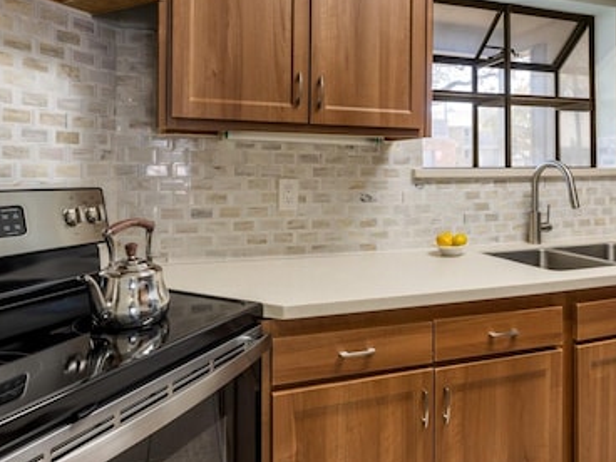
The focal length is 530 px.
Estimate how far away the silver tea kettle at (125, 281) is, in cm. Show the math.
Edge pixels: (126, 218), (125, 330)
True span ≈ 24.2 cm
Span in the image = √((126 − 125)² + (330 − 218)²) = 112 px
Depth = focal length × true span / span in the image = 530 × 24.2 / 112 = 114.5 cm
